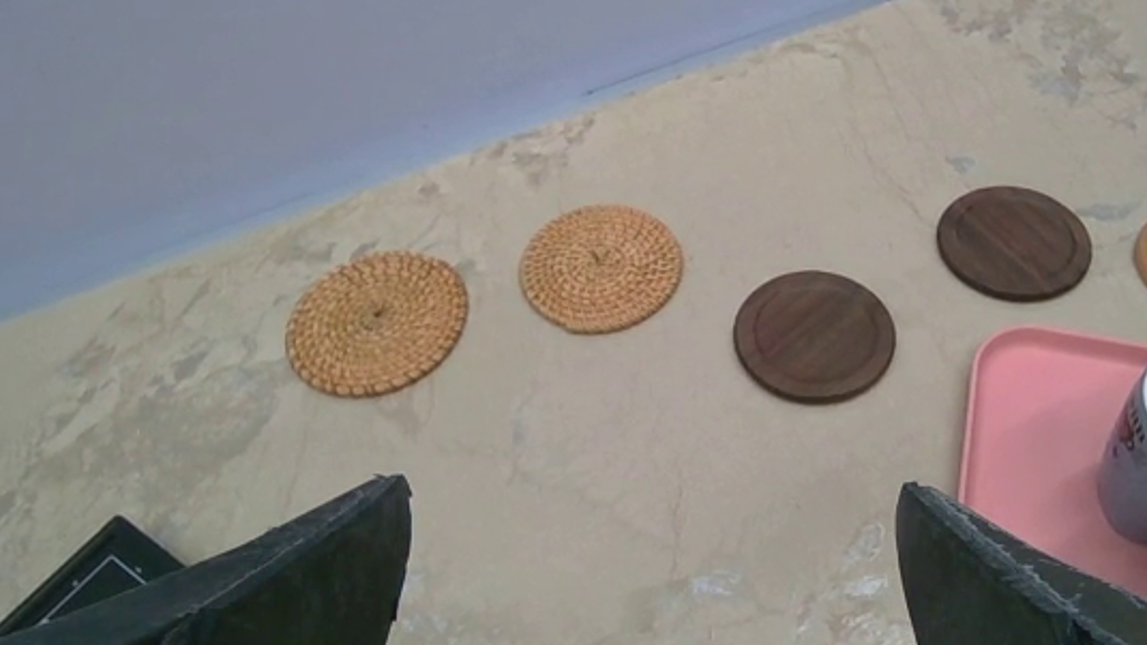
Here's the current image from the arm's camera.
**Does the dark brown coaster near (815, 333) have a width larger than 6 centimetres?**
yep

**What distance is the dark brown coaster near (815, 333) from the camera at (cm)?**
That's 47.0 centimetres.

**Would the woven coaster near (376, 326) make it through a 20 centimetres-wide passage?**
yep

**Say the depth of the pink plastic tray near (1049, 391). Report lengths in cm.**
The camera is 44.7 centimetres from the pink plastic tray near (1049, 391).

